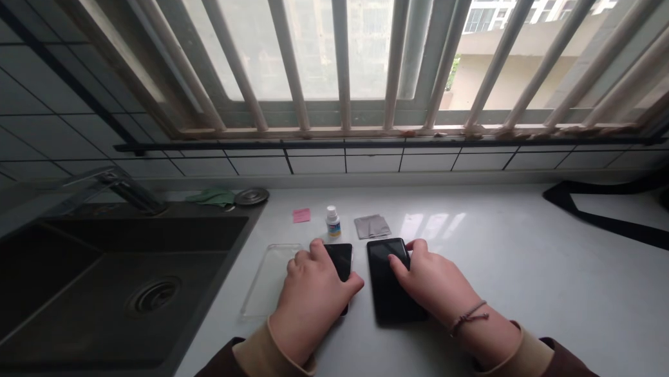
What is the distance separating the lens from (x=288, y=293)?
1.006 ft

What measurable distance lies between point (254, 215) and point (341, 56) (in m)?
0.501

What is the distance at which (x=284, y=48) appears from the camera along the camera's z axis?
35.4 cm

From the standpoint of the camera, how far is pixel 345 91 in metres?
0.406

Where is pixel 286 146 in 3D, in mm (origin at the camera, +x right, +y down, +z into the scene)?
(-117, -140, 517)

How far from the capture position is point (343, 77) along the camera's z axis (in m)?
0.379

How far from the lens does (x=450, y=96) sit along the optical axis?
241.3 centimetres

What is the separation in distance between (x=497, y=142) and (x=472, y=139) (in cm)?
7.4

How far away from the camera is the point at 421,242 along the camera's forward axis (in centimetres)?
37.4

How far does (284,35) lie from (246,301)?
1.975ft

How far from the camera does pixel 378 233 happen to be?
463mm

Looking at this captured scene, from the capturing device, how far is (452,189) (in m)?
0.558

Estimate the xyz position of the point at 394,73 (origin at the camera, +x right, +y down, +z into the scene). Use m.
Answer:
(0.117, -0.303, 0.368)

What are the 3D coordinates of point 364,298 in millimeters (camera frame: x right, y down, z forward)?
(52, 238, 362)

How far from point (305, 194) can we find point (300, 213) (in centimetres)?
9.0

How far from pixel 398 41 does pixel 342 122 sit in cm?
22.2

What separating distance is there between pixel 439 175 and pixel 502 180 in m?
0.186

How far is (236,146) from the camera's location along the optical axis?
1.726ft
